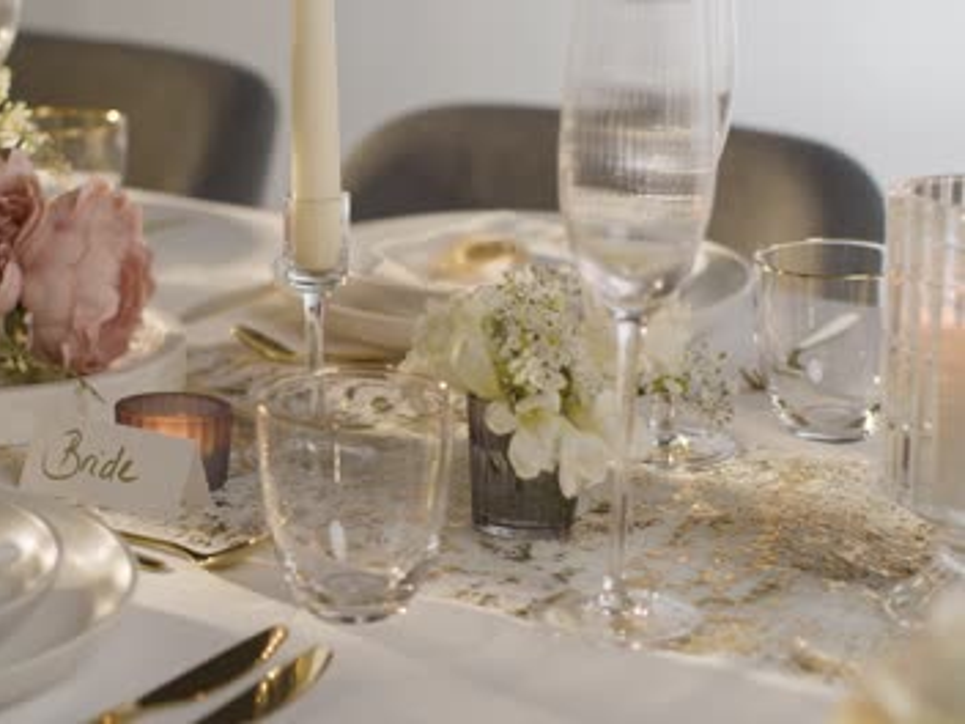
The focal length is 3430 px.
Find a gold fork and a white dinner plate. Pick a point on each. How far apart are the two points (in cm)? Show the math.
Gold fork: pixel (198, 555), depth ≈ 160.6 cm
White dinner plate: pixel (429, 239), depth ≈ 213.9 cm
Gap in the image plane ≈ 20.8 cm
Depth gap = 213.9 − 160.6 = 53.3 cm
Total distance = √(gap in the image plane² + depth gap²) = √(20.8² + 53.3²) = 57.2 cm
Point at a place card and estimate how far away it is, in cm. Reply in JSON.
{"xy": [113, 464], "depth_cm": 167.6}
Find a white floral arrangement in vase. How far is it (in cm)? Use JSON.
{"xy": [552, 368], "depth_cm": 160.5}
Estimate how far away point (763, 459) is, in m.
1.767
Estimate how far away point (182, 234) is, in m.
2.288
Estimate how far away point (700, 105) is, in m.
1.468
